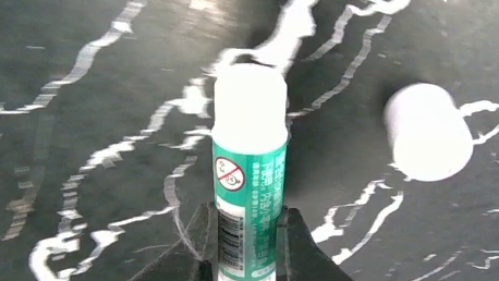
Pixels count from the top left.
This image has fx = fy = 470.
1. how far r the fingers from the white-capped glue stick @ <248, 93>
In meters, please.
Estimated at 0.051 meters.
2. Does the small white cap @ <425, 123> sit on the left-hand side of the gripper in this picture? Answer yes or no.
no
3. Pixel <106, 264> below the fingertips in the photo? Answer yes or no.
Yes.
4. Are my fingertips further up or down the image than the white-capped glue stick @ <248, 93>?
In the image, the fingertips appear further down.
